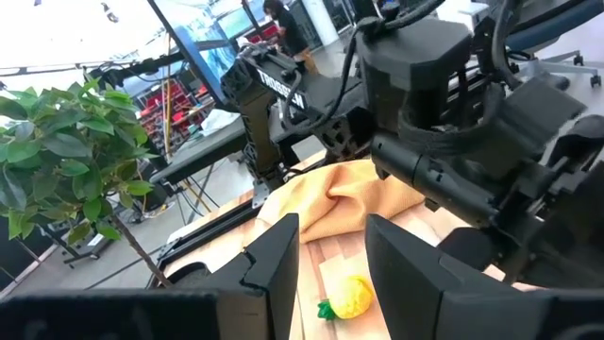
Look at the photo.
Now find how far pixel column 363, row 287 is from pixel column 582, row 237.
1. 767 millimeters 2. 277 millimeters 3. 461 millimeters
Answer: 2. 277 millimeters
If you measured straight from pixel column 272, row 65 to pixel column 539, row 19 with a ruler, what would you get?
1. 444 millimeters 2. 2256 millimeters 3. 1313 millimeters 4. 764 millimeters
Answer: 2. 2256 millimeters
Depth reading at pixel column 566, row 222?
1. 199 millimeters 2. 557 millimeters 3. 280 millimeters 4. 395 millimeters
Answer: 1. 199 millimeters
